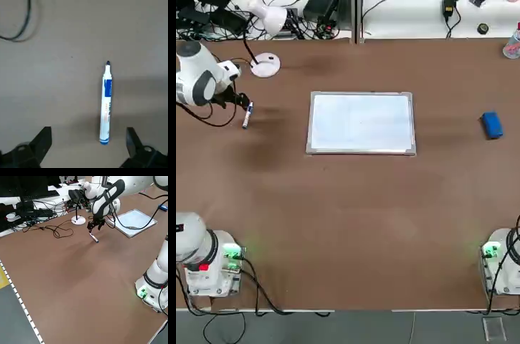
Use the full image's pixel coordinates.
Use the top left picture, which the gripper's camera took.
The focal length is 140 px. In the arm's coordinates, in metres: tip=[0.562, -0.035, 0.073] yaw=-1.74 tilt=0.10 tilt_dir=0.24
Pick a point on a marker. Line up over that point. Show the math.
Marker: at (105, 105)
Spot straight below the gripper: (94, 114)
Offset right in the picture ≈ 0.019 m
Offset up in the picture ≈ 0.016 m
Picture right, in the arm's axes = (cos(yaw), sin(yaw)) = (cos(-1.74), sin(-1.74)) = (-0.168, -0.986)
Picture up, in the arm's axes = (-sin(yaw), cos(yaw)) = (0.986, -0.168)
Move = offset right × picture right + offset up × picture up = 0.019 × (-0.168, -0.986) + 0.016 × (0.986, -0.168) = (0.013, -0.021) m
Target = tip + move = (0.562, -0.035) + (0.013, -0.021) = (0.575, -0.056) m
Distance to move = √(0.013² + (-0.021)²) = 0.025 m
Lined up before moving (within 0.02 m)? 0.025 ≥ 0.02, so no
